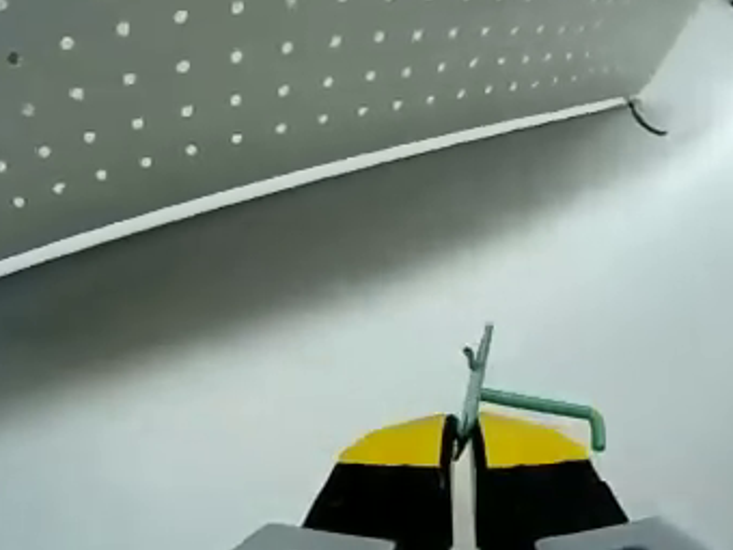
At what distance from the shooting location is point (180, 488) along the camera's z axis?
18.4cm

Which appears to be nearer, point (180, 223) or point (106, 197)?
point (106, 197)

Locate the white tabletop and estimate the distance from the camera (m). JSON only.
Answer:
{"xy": [408, 272], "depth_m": 0.265}

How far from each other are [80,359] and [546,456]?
0.22 metres

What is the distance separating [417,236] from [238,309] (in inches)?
4.60

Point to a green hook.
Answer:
[516,402]

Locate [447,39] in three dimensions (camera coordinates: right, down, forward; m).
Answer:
(0.044, -0.136, 0.237)

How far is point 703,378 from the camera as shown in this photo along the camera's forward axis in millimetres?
247

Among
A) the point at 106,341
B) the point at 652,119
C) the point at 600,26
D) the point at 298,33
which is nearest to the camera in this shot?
the point at 298,33

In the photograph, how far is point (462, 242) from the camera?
282mm

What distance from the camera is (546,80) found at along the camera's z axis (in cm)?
31.8

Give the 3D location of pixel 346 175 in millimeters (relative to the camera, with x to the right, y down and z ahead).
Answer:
(-14, -65, 297)

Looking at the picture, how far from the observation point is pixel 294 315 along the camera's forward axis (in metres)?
0.24

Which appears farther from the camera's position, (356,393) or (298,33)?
(356,393)

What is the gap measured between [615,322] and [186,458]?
0.26m

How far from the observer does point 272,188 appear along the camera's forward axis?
28.0cm

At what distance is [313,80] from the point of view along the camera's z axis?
22.3 cm

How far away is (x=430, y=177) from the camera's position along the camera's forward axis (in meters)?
0.31

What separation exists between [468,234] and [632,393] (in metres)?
0.15
